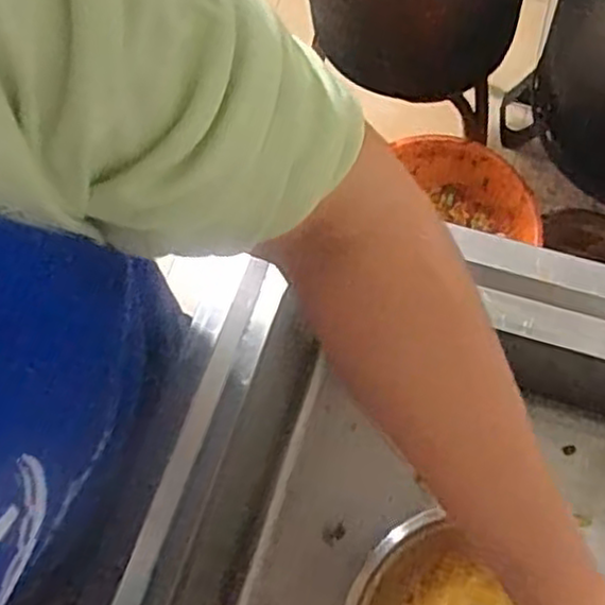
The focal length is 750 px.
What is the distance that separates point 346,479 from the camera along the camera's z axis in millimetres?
806

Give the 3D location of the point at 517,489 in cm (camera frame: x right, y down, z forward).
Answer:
(10.0, 8.5, 35.5)

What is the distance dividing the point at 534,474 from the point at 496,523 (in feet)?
0.098

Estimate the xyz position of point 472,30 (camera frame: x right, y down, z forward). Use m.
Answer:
(0.224, -0.357, 0.928)

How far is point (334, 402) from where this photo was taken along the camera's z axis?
0.818 meters

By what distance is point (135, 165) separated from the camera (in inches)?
10.14

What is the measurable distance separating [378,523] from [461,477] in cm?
44.5

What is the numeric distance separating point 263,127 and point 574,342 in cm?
40.1

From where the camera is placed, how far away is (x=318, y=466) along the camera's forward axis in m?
0.813

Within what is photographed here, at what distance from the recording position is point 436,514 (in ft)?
2.354

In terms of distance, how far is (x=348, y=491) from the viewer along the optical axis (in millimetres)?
802

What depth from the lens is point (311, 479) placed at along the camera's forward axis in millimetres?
812

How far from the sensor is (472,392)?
35.3cm

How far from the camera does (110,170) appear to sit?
0.255 metres

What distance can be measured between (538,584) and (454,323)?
0.407ft

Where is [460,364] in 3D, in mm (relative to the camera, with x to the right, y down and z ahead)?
(74, 28, 350)

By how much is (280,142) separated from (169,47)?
0.057 m
